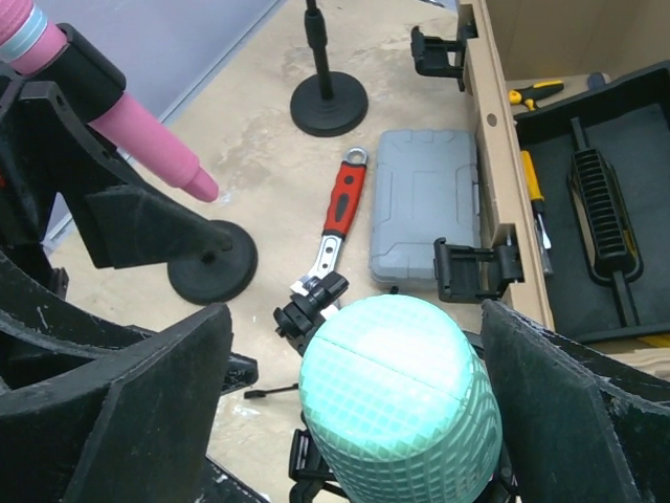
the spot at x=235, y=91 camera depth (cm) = 68.6
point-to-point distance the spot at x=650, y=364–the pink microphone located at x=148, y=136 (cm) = 37.8
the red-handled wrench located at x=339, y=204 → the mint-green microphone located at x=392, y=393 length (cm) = 46.6
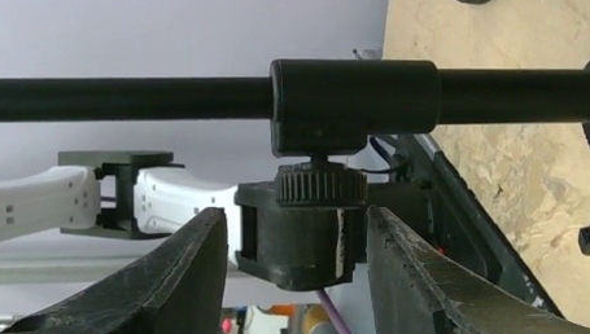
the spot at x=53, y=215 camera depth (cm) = 53.5
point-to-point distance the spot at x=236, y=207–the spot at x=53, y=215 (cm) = 21.7
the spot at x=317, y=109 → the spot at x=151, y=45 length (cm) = 57.0
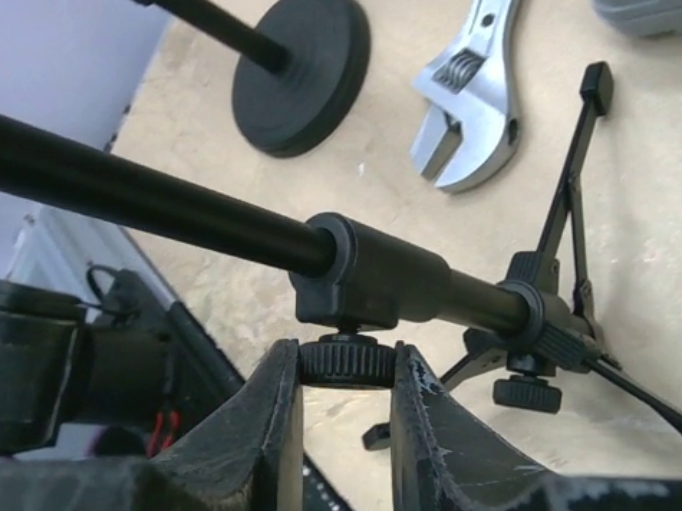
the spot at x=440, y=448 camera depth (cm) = 8.3
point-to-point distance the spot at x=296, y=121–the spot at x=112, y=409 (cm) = 20.3
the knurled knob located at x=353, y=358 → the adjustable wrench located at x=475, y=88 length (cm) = 20.3
